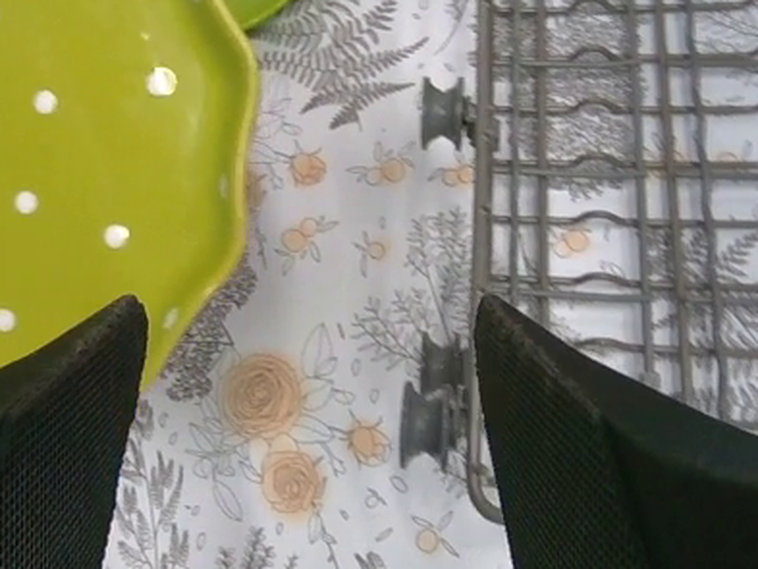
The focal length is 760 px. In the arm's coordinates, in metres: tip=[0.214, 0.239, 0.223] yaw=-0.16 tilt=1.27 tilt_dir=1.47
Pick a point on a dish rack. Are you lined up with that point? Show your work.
Dish rack: at (693, 120)
Where the gripper would land if lowered straight down: (403, 434)
Error right in the picture ≈ 0.144 m
Error up in the picture ≈ 0.140 m
Picture right, in the arm's axes = (cos(yaw), sin(yaw)) = (cos(-0.16), sin(-0.16)) = (0.987, -0.159)
Picture up, in the arm's axes = (-sin(yaw), cos(yaw)) = (0.159, 0.987)
Move = error right × picture right + error up × picture up = 0.144 × (0.987, -0.159) + 0.140 × (0.159, 0.987) = (0.164, 0.115) m
Target = tip + move = (0.214, 0.239) + (0.164, 0.115) = (0.378, 0.354) m
Distance to move = √(0.164² + 0.115²) = 0.200 m
Lined up (within 0.02 m)? 0.200 ≥ 0.02, so no
